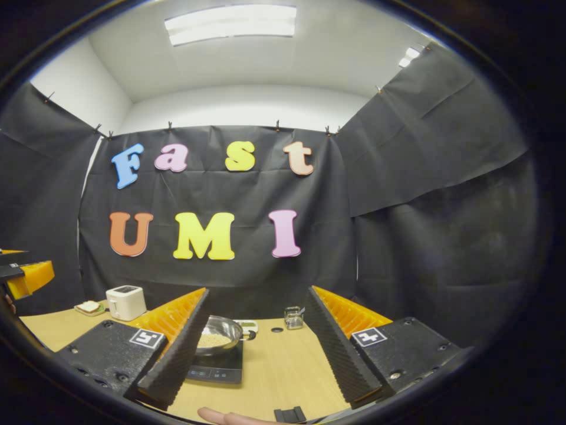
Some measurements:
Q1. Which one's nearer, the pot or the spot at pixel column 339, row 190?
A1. the pot

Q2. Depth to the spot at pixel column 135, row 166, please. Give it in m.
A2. approx. 0.994 m

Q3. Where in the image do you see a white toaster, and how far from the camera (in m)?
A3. column 126, row 301, 0.527 m

